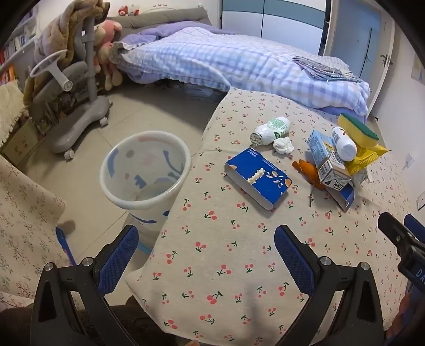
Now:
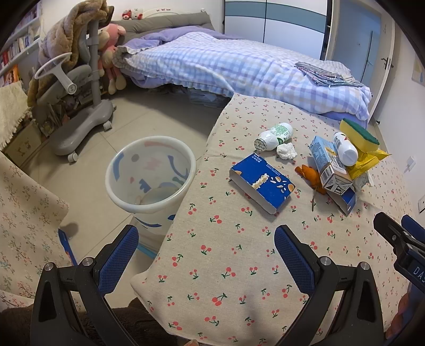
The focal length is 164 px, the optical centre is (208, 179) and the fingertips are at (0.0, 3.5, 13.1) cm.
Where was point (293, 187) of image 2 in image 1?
[290, 182]
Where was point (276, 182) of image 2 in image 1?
[273, 177]
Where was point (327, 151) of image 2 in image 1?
[326, 145]
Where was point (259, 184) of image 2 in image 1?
[254, 179]
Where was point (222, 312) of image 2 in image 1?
[218, 310]
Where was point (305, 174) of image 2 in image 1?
[303, 169]
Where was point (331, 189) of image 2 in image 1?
[329, 185]
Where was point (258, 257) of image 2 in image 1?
[253, 254]
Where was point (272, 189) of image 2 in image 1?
[268, 184]
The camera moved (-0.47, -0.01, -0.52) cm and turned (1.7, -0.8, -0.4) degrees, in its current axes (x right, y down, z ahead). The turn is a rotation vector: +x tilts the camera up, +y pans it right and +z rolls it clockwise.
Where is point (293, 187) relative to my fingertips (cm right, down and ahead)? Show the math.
Match in image 1: (290, 182)
Lens distortion: too large to triangulate
Depth by eye: about 22.1 cm
Right of the camera: about 12.7 cm
Down from the camera: about 1.2 cm
Offset = (right, down, depth) - fingertips = (12.7, 1.2, 22.1) - (0.0, 3.5, 13.1) = (12.7, -2.3, 9.0) cm
Would the fingertips close on that exact spot? no
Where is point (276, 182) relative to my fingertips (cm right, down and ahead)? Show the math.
Match in image 1: (273, 177)
Lens distortion: small
Corrected for the turn = (273, 177) rotated by (-1.7, 0.8, 0.4) degrees = (276, 182)
Disparity in x = 276 - 276 = 0 px, too small to triangulate
Depth by eye: about 22.5 cm
Right of the camera: about 10.1 cm
Down from the camera: about 0.4 cm
Offset = (right, down, depth) - fingertips = (10.1, 0.4, 22.5) - (0.0, 3.5, 13.1) = (10.1, -3.1, 9.4) cm
Would the fingertips close on that exact spot? no
